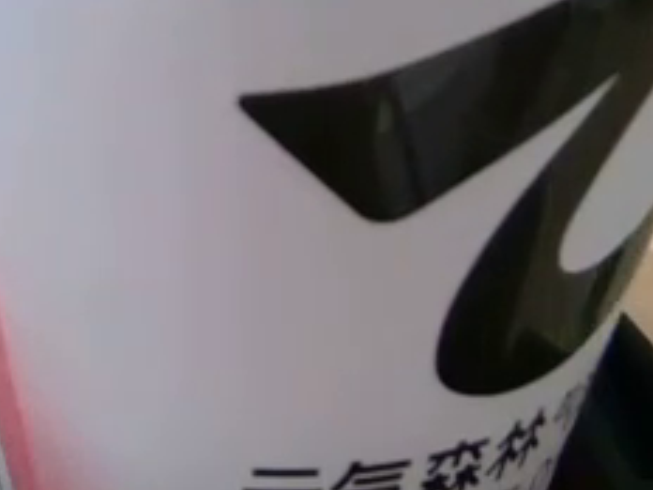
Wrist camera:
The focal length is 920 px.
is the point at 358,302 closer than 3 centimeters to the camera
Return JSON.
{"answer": false}
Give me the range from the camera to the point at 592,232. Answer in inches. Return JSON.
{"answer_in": 2.7}
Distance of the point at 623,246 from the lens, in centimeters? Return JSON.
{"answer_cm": 7.1}
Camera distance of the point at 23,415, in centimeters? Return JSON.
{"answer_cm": 6.9}
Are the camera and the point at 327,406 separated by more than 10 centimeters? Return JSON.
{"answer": false}
